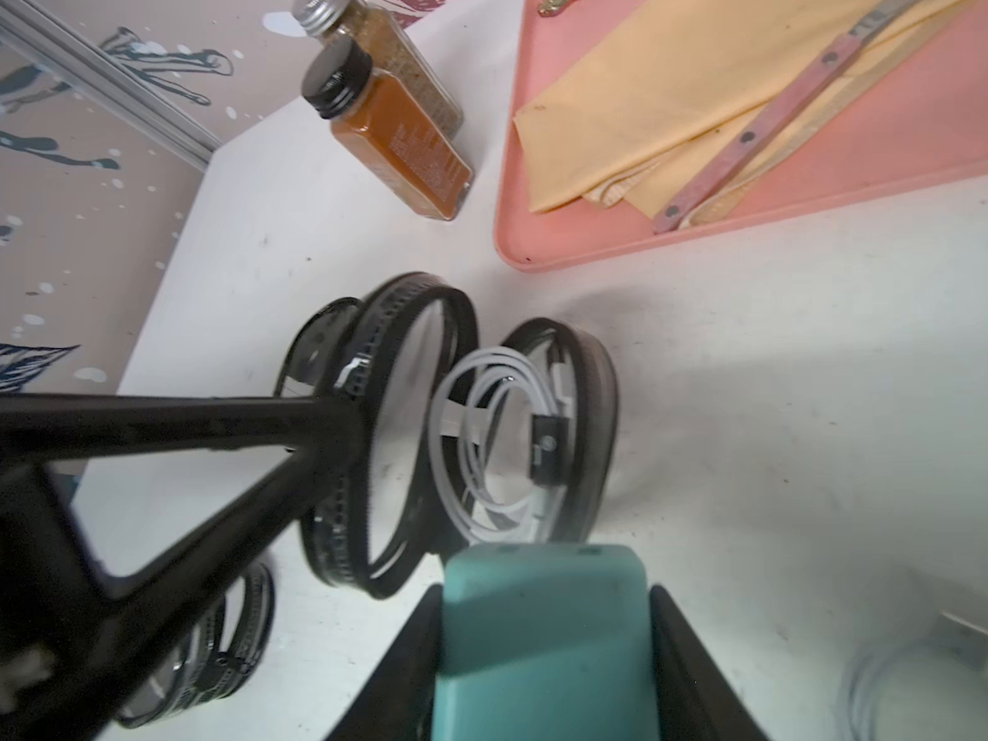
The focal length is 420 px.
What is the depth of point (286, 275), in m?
0.404
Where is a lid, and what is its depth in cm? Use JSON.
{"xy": [337, 74], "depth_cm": 23.0}
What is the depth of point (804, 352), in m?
0.176
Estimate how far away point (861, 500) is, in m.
0.152
